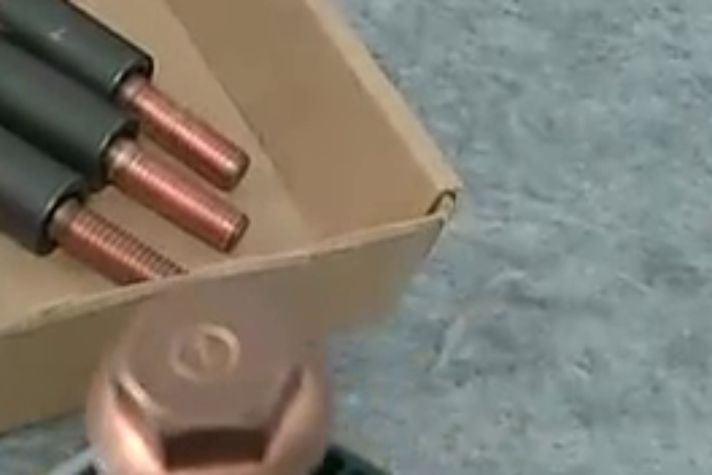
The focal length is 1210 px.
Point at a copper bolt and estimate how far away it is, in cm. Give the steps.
Pixel: (141, 174)
Endpoints: (108, 155), (242, 237)
Apparent size = √((242 − 108)² + (237 − 155)²) = 157 px
Physical size ≈ 3.5 cm
Distance = focal length × physical size / apparent size = 1210 × 3.5 / 157 = 27.0 cm
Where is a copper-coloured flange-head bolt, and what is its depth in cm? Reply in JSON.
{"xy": [206, 414], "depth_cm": 11.1}
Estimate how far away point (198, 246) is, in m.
0.27
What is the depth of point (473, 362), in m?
0.30
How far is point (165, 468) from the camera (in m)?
0.11
